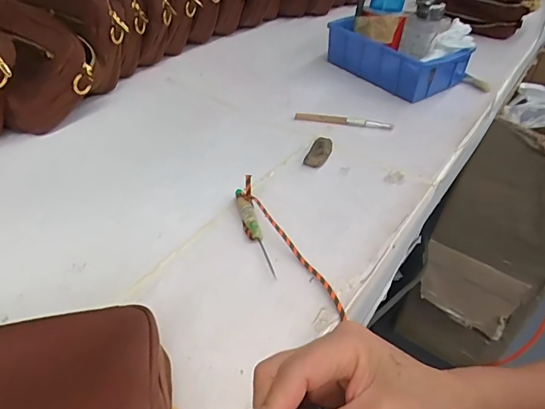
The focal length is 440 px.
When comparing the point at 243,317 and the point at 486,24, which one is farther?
the point at 486,24

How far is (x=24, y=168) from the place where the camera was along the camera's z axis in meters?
0.484

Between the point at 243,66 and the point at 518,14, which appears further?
the point at 518,14

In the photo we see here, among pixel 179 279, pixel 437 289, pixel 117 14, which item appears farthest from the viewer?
pixel 437 289

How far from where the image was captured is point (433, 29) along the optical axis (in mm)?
647

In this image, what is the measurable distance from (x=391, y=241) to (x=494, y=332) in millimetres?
683

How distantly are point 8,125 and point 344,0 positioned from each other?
2.412ft

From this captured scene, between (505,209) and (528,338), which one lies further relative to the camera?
(528,338)

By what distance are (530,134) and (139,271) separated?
660mm

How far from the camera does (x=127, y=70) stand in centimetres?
65.5

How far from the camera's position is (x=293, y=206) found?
1.473 feet

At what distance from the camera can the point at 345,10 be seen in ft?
3.376

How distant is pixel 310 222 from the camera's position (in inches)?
17.19

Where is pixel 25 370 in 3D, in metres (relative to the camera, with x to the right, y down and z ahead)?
(-0.131, 0.088, 0.242)

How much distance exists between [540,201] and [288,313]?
0.632 metres

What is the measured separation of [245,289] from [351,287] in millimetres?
90

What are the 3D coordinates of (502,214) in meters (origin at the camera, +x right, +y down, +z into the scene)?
(0.431, 0.019, 0.800)

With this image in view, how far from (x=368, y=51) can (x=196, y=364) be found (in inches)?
20.94

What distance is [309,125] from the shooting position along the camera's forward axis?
0.580 meters

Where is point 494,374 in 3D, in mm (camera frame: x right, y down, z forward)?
(144, 110, 276)

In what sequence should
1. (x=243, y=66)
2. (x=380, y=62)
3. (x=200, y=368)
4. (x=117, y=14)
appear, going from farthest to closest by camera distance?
(x=243, y=66) → (x=380, y=62) → (x=117, y=14) → (x=200, y=368)

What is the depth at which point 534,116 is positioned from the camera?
0.989 metres

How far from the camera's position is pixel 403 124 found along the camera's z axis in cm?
58.5
